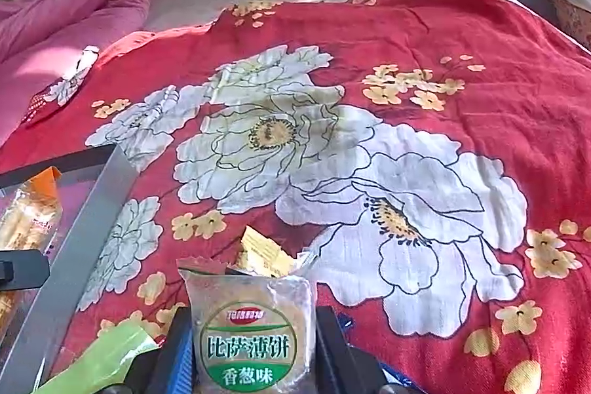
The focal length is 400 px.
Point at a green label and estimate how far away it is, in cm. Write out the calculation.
Pixel: (248, 345)
Edge pixels: (199, 343), (296, 352)
Apparent span = √((296 − 199)² + (352 − 343)²) = 97 px
Real span ≈ 2.6 cm
Depth = focal length × real span ÷ apparent span = 400 × 2.6 ÷ 97 = 10.7 cm
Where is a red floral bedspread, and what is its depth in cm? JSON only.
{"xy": [517, 227], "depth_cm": 19.2}
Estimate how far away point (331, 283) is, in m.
0.198
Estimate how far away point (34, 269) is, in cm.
17.0
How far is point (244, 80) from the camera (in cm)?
41.0
